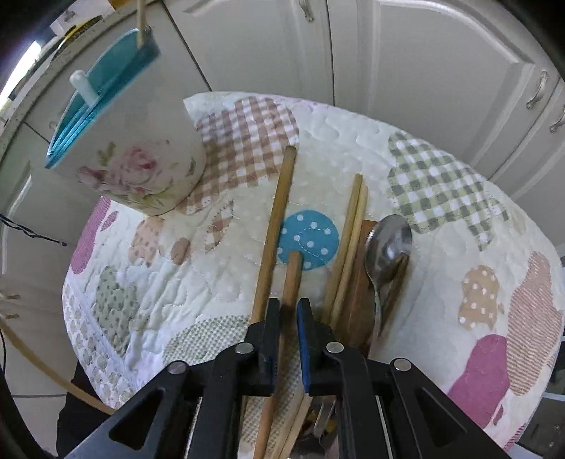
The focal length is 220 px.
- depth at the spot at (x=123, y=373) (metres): 0.136
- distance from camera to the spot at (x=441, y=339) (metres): 0.107
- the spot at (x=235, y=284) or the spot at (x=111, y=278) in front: spot at (x=235, y=284)
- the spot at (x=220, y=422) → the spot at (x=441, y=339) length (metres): 0.136
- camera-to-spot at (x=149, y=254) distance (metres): 0.163
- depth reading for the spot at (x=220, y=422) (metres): 0.044
